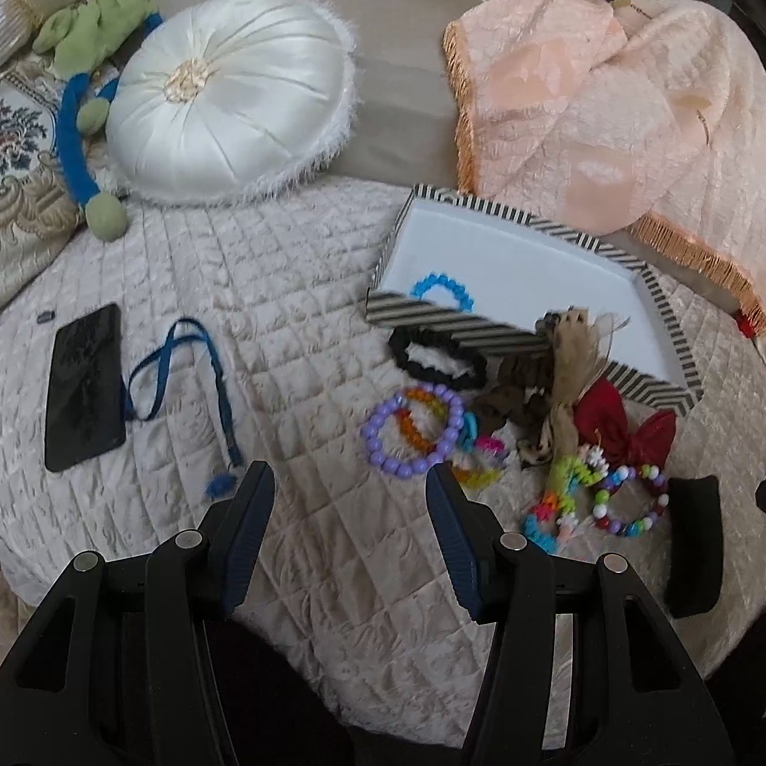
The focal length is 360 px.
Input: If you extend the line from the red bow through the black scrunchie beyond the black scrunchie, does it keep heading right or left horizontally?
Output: left
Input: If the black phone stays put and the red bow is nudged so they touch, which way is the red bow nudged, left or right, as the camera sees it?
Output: left
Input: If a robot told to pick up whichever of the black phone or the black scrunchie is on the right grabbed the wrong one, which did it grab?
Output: the black phone
